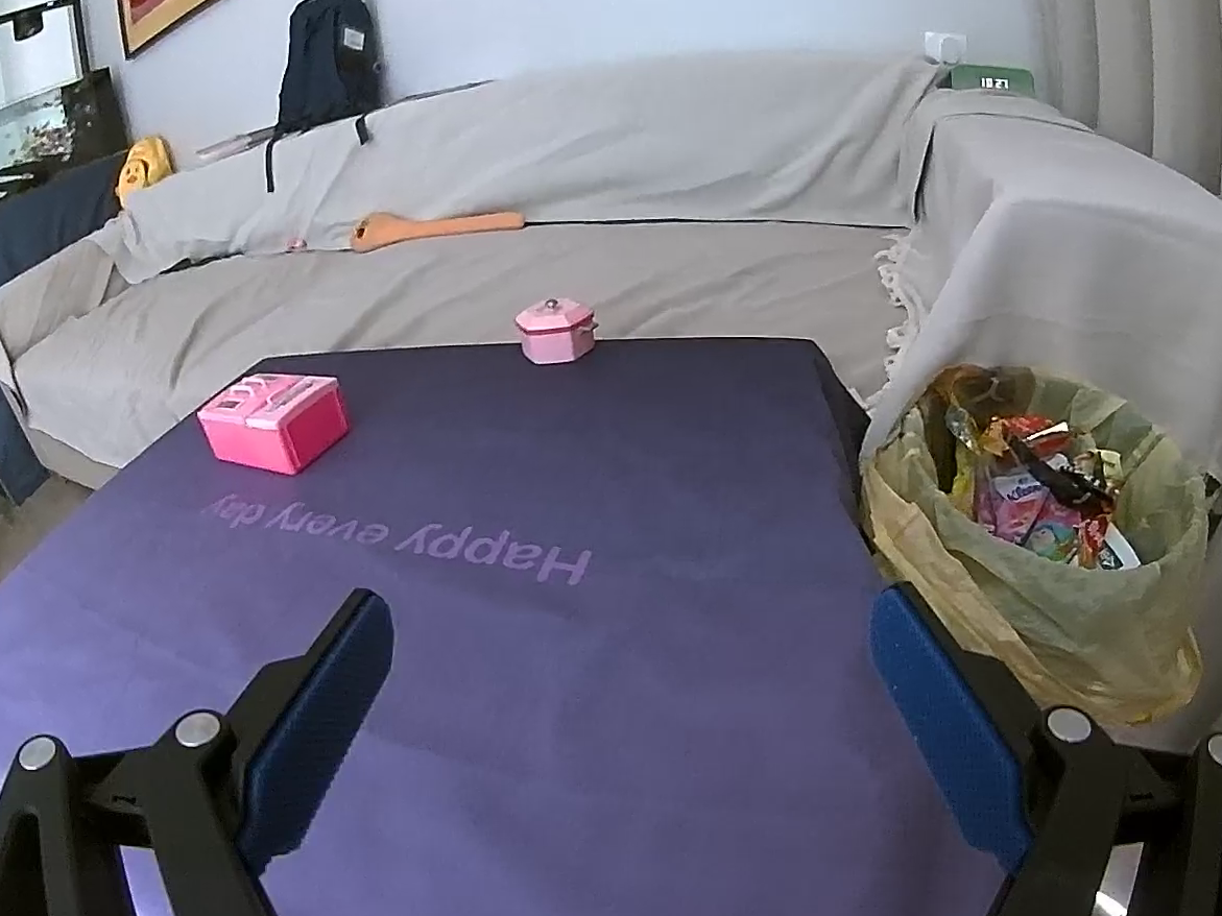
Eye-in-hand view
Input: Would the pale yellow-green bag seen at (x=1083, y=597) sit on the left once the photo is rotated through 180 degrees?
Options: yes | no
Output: yes
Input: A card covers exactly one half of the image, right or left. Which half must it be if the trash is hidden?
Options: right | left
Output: right
